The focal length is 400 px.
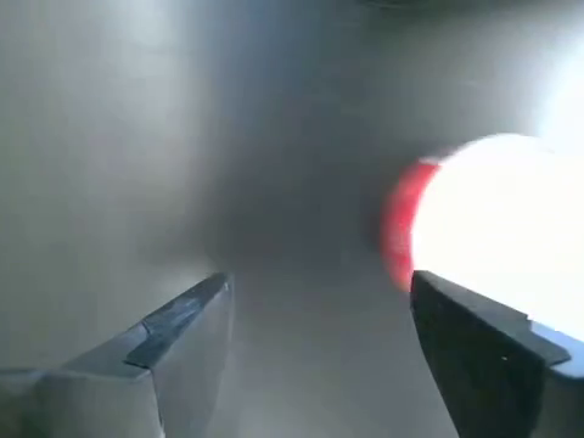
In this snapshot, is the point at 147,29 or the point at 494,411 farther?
the point at 147,29

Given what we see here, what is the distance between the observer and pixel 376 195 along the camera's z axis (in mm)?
188

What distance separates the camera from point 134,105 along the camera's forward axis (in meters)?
0.166

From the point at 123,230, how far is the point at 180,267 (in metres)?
0.029

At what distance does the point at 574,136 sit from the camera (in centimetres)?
20.3

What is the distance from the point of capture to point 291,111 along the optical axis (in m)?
0.178

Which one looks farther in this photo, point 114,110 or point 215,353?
point 114,110

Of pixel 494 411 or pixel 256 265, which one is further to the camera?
pixel 256 265

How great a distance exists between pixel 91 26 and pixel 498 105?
0.189 m

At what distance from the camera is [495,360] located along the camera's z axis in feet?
0.228

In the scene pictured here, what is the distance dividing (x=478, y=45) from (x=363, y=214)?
99 mm

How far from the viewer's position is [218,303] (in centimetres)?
8.8

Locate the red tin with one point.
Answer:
[404, 231]

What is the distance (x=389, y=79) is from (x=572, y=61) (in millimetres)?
98

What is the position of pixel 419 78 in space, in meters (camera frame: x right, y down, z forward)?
(0.060, -0.066, 0.186)

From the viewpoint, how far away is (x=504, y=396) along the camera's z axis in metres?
0.067

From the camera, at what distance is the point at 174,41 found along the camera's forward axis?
0.167m

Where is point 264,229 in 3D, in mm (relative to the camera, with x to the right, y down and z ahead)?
(-13, 5, 181)
